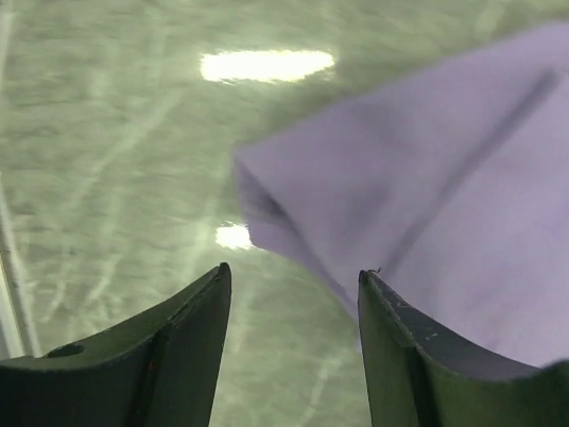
- Fingertips: closer than 19 cm to the purple cloth at pixel (462,178)?
A) Yes
B) No
- A)
